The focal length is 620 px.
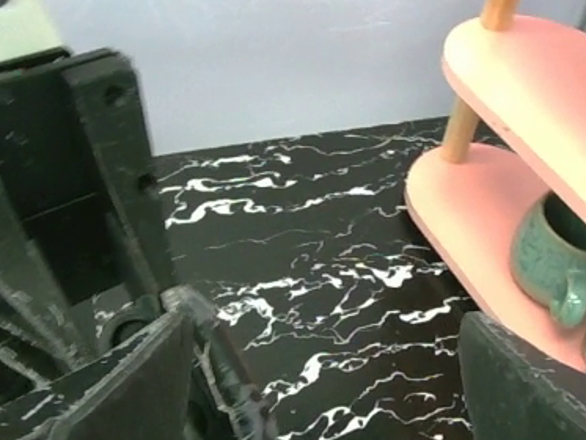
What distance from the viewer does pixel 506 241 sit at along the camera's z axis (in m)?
0.62

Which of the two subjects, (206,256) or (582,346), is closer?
(582,346)

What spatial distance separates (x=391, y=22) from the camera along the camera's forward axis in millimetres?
742

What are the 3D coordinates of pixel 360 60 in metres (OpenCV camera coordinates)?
(0.084, -0.197, 0.768)

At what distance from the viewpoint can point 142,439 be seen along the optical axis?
0.355 ft

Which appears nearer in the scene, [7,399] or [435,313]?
[7,399]

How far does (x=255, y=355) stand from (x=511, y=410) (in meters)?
0.46

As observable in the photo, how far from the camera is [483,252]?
1.992 ft

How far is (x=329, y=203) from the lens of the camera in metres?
0.69

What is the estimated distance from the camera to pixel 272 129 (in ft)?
2.60

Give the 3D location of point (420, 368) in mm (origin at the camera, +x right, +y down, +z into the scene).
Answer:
(115, 134, 545)

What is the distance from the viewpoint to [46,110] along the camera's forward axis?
8.22 inches

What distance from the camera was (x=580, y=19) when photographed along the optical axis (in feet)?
2.69

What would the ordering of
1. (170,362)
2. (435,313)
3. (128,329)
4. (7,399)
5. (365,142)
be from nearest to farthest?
(170,362), (128,329), (7,399), (435,313), (365,142)

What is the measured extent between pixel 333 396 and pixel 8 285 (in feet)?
1.22

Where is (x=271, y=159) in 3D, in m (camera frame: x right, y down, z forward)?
(-0.025, -0.071, 0.733)

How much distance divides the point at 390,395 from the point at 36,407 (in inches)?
18.37

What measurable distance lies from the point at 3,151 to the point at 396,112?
68.4cm

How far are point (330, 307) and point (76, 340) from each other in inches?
15.97

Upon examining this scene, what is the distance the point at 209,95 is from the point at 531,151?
1.337 feet

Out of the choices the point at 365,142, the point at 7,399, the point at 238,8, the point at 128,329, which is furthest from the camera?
the point at 365,142

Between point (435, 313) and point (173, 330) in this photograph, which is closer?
point (173, 330)

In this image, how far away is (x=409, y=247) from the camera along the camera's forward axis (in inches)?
25.49
